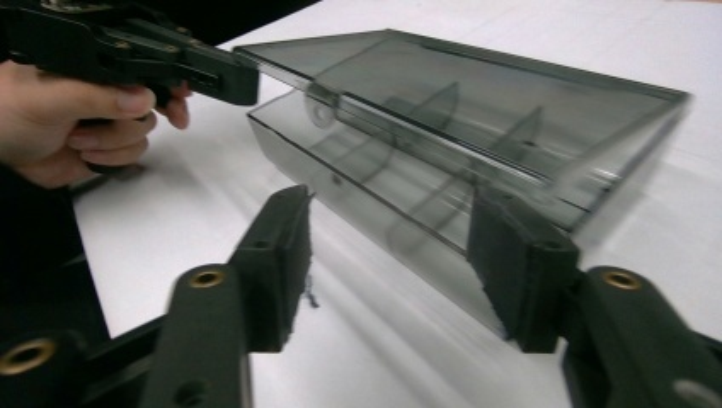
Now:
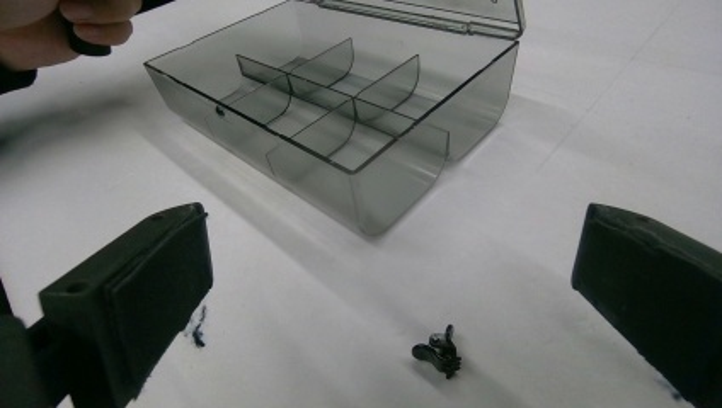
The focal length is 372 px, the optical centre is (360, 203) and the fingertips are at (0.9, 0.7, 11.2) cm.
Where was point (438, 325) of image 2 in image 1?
out of view
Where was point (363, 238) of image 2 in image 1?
[498, 336]
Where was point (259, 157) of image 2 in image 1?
[375, 228]
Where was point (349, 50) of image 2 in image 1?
[454, 94]
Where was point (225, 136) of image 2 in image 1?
[330, 196]
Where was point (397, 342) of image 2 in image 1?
out of view
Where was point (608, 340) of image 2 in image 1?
out of view
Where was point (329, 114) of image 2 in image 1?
[452, 181]
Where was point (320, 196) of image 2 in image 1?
[442, 277]
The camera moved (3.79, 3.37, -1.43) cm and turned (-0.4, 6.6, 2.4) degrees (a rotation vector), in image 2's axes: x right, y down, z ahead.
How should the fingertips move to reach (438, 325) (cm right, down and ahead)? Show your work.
In image 1: out of view, so can't triangulate
Depth ~ 13.3 cm
Right of the camera = (x - centre x) * depth / focal length = (438 - 360) * 13.3 / 372 = 2.8 cm
Down from the camera = (y - centre y) * depth / focal length = (325 - 203) * 13.3 / 372 = 4.4 cm
Offset = (right, down, depth) - fingertips = (2.8, 4.4, 13.3) - (0.9, 0.7, 11.2) = (1.9, 3.7, 2.1) cm
Would the fingertips close on that exact spot? no
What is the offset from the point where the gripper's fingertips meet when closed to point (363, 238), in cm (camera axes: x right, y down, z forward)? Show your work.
In image 1: (498, 336)
Lens distortion: small
Corrected for the turn = (498, 336) rotated by (0.4, -6.6, -2.4) degrees = (456, 324)
Shift in x = 456 - 363 = 93 px
Pixels from centre = 456 - 360 = 96 px
Depth = (focal length * move right - pixels from centre * move ahead) / shift = (372 * 3.79 - 96 * (-1.43)) / 93 = (1409.88 - (-137.28)) / 93 = 1547.16 / 93 = 16.6 cm
Right of the camera = (x - centre x) * depth / focal length = (363 - 360) * 16.6 / 372 = 0.1 cm
Down from the camera = (y - centre y) * depth / focal length = (238 - 203) * 16.6 / 372 = 1.6 cm
Offset = (right, down, depth) - fingertips = (0.1, 1.6, 16.6) - (0.9, 0.7, 11.2) = (-0.8, 0.9, 5.4) cm
Would the fingertips close on that exact spot? no
